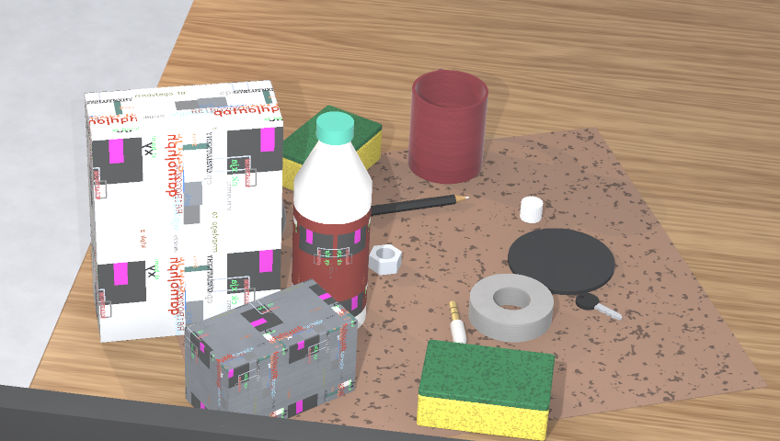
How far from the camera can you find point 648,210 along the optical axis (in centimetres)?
190.5

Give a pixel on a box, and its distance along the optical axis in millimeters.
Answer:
(272, 355), 1593 millimeters

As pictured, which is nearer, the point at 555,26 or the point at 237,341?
the point at 237,341

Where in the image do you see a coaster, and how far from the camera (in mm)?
(562, 260), 1828 mm

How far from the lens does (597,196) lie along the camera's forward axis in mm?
1921

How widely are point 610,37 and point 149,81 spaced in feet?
5.01

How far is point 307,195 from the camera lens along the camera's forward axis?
65.29 inches

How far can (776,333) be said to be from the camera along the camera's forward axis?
69.40 inches

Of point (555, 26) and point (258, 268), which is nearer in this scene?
point (258, 268)

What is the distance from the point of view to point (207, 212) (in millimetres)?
1657

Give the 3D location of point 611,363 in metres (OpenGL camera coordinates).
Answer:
(0.184, -0.119, -1.719)

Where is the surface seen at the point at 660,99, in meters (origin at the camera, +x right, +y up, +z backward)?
(0.271, 0.121, -2.068)

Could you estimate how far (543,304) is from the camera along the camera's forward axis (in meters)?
1.75

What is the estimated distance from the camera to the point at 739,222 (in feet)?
6.22

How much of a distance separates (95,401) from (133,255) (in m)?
0.44

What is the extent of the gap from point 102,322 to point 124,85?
1.88m

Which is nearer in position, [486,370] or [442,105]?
[486,370]

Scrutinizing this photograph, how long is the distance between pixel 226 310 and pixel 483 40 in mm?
554

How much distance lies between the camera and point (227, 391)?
5.202ft
